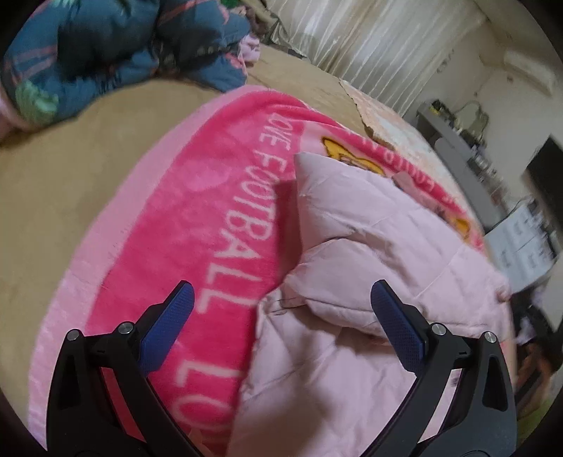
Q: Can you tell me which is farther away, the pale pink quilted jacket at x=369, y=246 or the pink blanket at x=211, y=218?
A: pink blanket
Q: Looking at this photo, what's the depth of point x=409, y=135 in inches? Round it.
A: 39
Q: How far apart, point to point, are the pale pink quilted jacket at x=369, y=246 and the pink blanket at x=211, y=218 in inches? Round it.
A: 6
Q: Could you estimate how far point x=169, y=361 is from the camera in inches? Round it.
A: 5
